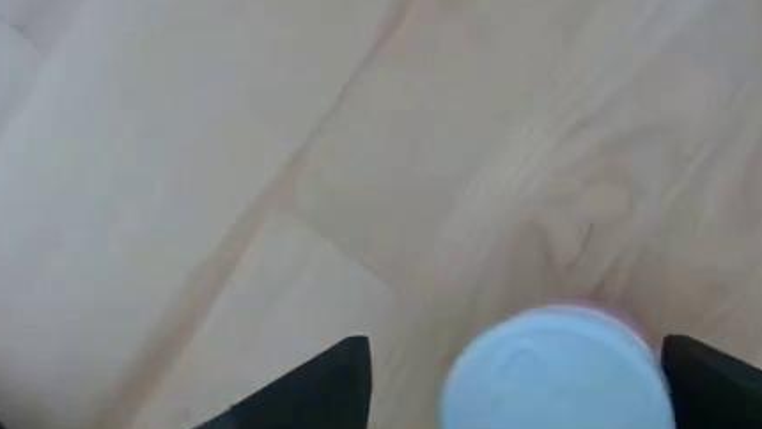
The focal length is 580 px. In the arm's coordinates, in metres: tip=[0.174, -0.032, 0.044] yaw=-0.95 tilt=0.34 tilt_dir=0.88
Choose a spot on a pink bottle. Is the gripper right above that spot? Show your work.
Pink bottle: at (555, 428)
Spot straight below the gripper: (520, 364)
Offset right in the image ≈ 0.005 m
Offset up in the image ≈ -0.006 m
Image right, in the arm's axes = (cos(yaw), sin(yaw)) = (cos(-0.95), sin(-0.95)) = (0.582, -0.813)
Image up, in the arm's axes = (-sin(yaw), cos(yaw)) = (0.813, 0.582)
Move = offset right × image right + offset up × image up = 0.005 × (0.582, -0.813) + (-0.006) × (0.813, 0.582) = (-0.002, -0.008) m
Target = tip + move = (0.174, -0.032) + (-0.002, -0.008) = (0.172, -0.040) m
Length of the move = √((-0.002)² + (-0.008)²) = 0.008 m
Lined up (within 0.02 m)? 0.008 < 0.02, so yes
